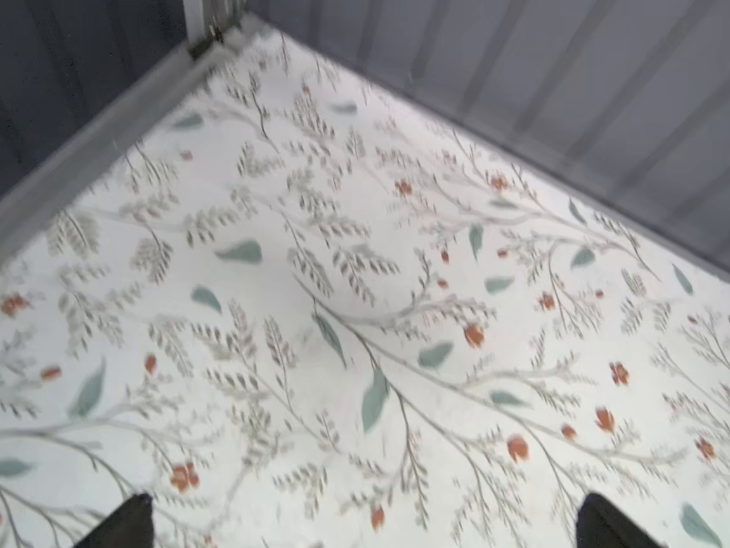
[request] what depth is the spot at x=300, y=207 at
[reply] 326mm
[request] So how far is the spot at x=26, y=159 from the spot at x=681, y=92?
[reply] 511mm
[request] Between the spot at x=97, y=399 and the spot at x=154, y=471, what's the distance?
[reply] 50mm
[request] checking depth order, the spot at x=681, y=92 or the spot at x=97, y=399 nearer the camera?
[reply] The spot at x=97, y=399
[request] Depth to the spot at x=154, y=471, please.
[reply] 226mm
